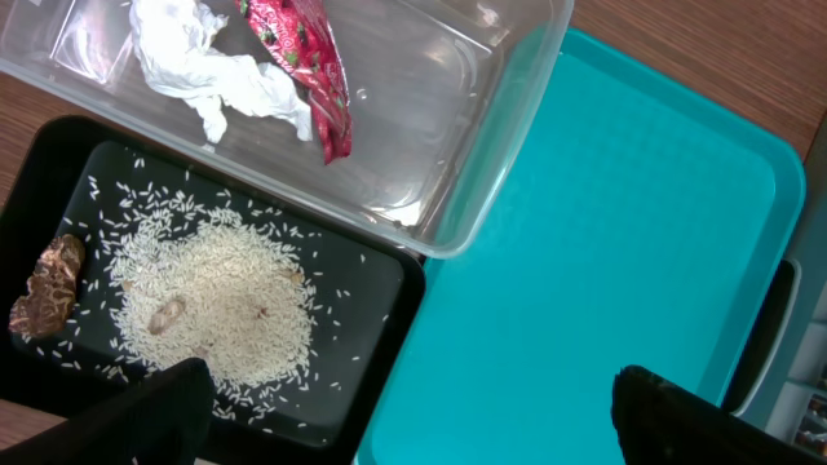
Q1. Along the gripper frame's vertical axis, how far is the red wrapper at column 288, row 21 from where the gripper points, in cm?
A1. 7.7 cm up

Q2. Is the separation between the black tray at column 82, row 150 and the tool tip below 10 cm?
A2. No

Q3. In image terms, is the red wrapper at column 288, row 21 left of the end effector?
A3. Yes

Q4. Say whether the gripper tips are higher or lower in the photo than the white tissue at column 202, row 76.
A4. Lower

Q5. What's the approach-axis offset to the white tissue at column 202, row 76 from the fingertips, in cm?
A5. Around 21.6 cm

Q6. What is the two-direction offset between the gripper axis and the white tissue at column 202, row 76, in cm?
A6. 13.8 cm left, 4.5 cm up

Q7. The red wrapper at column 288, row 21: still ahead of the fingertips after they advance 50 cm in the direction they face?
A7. No

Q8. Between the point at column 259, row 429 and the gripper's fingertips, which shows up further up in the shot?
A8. The gripper's fingertips

